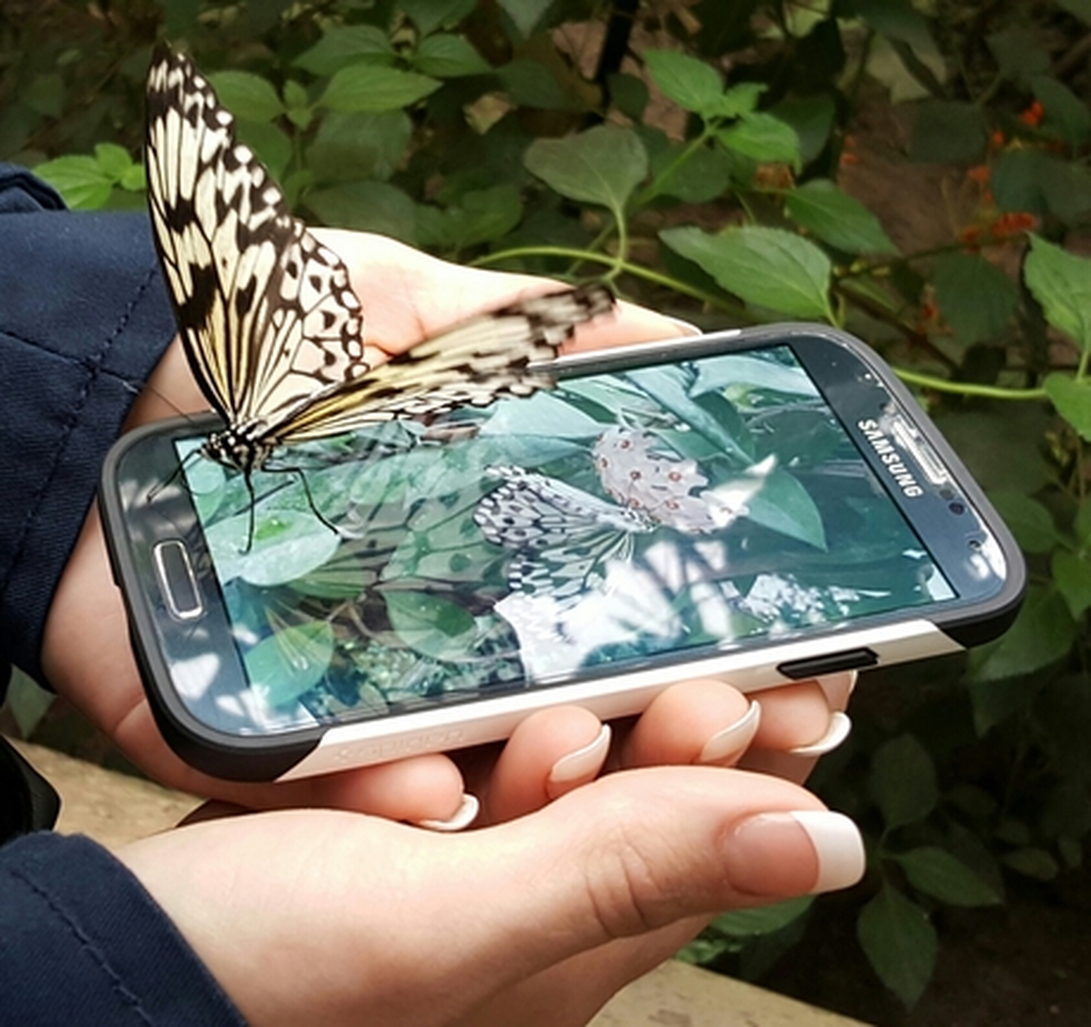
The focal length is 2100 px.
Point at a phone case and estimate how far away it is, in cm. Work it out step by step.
Pixel: (601, 532)
Edges: (138, 660), (978, 489)
Span in the image = √((978 - 138)² + (660 - 489)²) = 857 px
True span ≈ 13.2 cm
Depth = focal length × true span / span in the image = 2100 × 13.2 / 857 = 32.3 cm
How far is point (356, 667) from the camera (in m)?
0.320
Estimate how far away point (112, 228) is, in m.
0.378
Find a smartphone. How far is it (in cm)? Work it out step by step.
Pixel: (549, 553)
Edges: (129, 617), (975, 489)
Span in the image = √((975 - 129)² + (617 - 489)²) = 856 px
True span ≈ 13.8 cm
Depth = focal length × true span / span in the image = 2100 × 13.8 / 856 = 33.9 cm
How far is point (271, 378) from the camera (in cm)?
35.5
